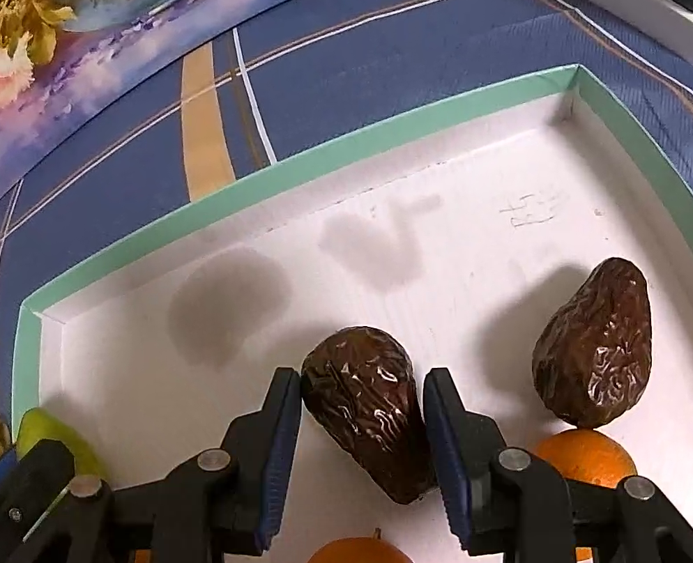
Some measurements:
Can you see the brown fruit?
Yep
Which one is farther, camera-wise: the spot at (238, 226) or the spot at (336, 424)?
The spot at (238, 226) is the more distant one.
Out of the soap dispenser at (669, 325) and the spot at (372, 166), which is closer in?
The camera can't see the soap dispenser from here.
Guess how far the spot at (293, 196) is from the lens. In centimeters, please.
Its depth is about 16.9 cm.
